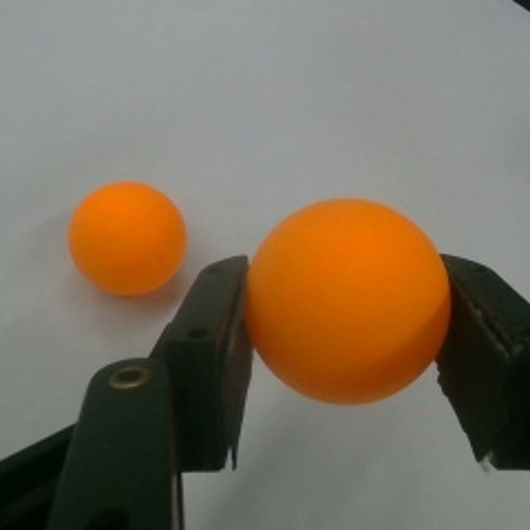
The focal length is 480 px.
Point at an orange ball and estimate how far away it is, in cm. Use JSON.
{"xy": [350, 294], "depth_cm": 7.0}
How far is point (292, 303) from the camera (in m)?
0.07
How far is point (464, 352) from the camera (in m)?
0.08
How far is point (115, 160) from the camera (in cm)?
21.4
